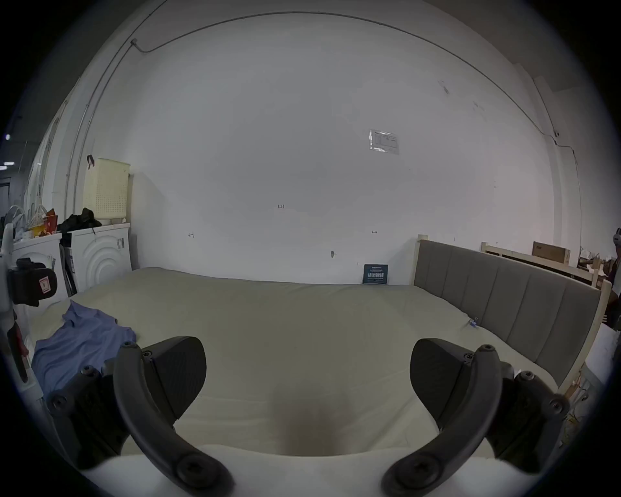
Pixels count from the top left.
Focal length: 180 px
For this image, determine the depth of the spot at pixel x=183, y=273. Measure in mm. about 1091 mm
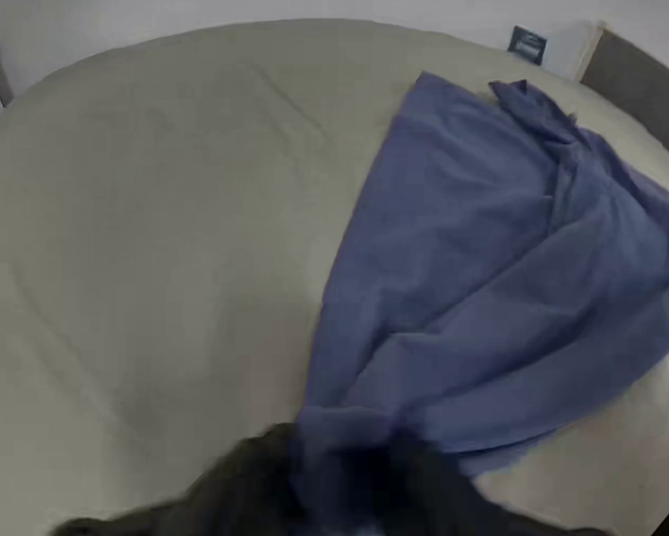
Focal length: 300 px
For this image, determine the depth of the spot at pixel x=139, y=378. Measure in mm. about 120 mm
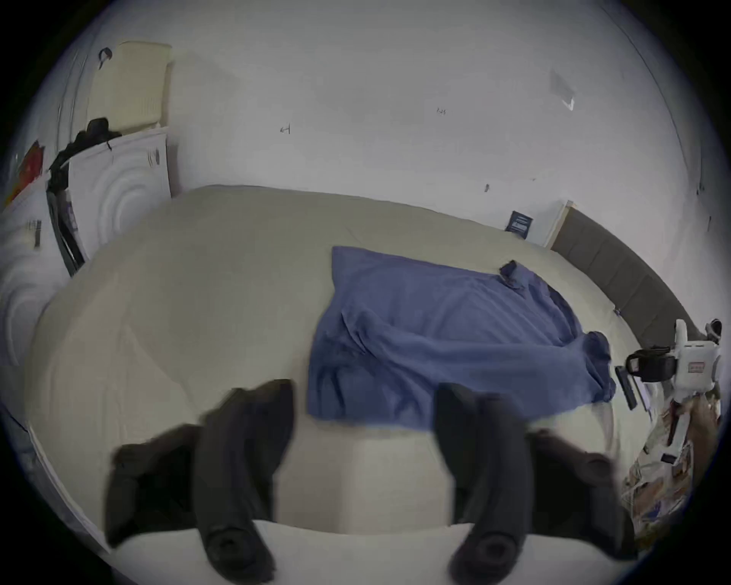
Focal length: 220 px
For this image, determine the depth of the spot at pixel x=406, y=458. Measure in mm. about 177 mm
